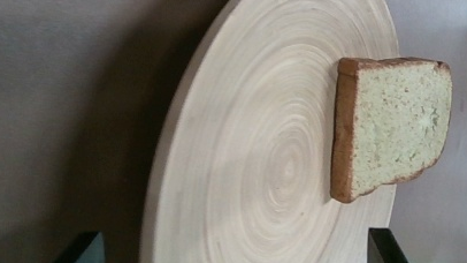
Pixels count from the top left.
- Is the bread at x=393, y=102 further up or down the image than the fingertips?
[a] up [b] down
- a
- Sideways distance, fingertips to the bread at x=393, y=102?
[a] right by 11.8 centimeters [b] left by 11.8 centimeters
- a
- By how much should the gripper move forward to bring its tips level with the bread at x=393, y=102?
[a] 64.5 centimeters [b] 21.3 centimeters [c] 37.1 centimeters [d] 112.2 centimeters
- b
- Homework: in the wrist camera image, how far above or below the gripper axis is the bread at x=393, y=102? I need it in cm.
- Up by 1.7 centimeters.
